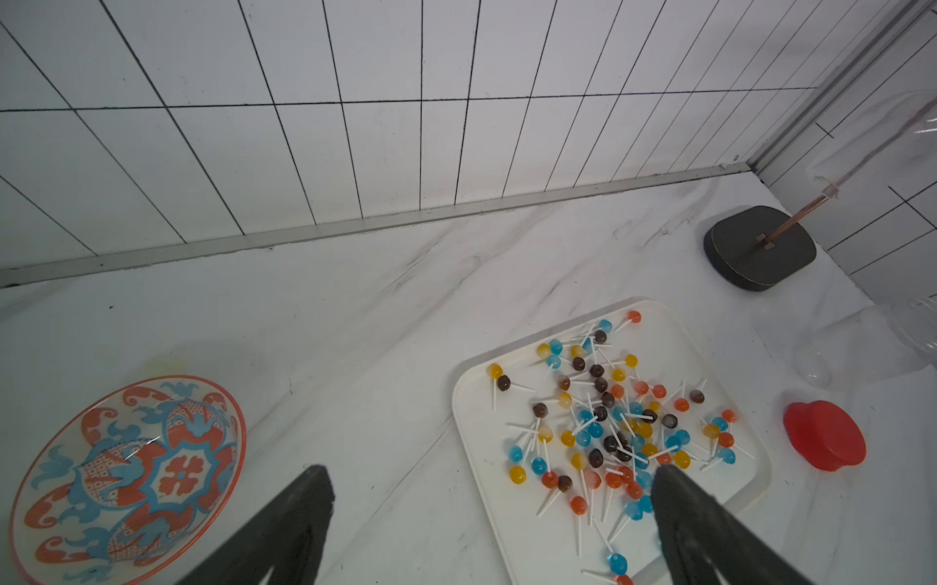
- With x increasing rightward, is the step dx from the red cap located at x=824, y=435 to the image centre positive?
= no
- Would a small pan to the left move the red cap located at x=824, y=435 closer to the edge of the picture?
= yes
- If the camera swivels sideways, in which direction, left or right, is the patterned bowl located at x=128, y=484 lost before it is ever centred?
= right
